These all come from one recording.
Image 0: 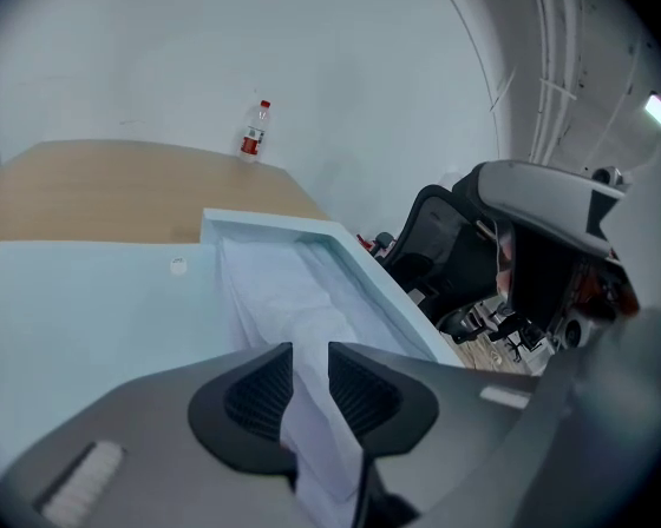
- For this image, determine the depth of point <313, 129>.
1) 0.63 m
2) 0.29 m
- 1
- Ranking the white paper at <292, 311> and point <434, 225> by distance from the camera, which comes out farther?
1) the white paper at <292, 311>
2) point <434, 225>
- 2
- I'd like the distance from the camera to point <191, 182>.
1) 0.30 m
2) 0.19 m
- 1
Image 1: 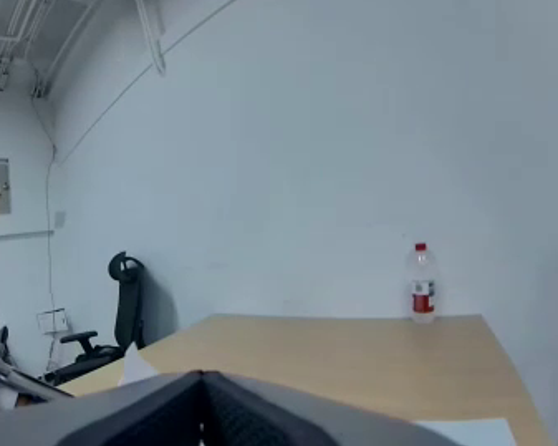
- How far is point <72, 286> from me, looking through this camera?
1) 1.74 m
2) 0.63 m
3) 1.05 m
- 1
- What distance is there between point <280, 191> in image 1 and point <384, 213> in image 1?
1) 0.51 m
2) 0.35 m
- 2
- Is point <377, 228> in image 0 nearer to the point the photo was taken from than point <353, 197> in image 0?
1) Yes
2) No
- 2
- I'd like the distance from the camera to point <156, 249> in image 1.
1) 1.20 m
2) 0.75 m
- 1
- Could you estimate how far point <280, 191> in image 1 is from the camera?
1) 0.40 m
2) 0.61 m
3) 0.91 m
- 3
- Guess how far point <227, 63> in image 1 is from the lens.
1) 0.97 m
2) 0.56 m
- 1
